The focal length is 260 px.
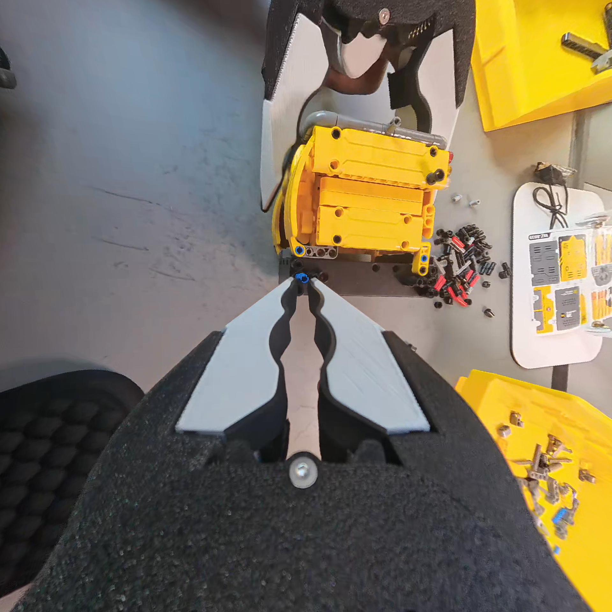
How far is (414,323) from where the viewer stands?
27.5 centimetres

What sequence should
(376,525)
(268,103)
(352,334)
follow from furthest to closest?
(268,103), (352,334), (376,525)

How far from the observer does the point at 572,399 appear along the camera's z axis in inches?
7.77

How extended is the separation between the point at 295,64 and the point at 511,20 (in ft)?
0.793

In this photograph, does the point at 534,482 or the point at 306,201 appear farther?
the point at 534,482

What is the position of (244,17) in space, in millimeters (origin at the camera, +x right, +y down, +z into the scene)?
(-52, -244, 217)

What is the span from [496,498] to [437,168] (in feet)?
0.556

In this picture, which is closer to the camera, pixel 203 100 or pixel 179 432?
pixel 179 432

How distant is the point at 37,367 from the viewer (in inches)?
7.26

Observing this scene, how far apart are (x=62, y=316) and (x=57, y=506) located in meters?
0.129

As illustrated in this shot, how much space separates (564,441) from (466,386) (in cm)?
19.1

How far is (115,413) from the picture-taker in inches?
7.20

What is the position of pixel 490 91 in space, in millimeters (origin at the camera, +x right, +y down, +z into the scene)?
(186, -216, 258)

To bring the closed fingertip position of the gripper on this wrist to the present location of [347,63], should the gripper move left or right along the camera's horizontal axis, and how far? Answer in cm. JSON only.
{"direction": "right", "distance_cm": 2.6}

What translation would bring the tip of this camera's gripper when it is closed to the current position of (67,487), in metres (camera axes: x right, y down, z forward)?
(-0.163, 0.139, 0.023)

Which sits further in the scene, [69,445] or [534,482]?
[534,482]

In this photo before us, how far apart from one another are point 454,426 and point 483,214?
1.040 ft

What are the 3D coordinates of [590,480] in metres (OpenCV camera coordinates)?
(0.373, 0.229, 0.337)

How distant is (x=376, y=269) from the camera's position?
178 millimetres

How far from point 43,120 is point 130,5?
0.110 m

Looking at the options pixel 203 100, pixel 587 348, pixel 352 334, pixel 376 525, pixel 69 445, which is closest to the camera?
pixel 376 525

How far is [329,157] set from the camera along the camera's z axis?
0.143 meters

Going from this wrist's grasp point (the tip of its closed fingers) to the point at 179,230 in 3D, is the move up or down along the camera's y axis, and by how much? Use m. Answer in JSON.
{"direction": "up", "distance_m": 0.047}

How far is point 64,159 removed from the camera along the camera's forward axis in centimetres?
18.6

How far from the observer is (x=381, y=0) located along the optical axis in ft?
0.433

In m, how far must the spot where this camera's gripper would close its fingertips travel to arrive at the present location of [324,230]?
0.033

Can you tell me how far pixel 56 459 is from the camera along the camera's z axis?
173 mm
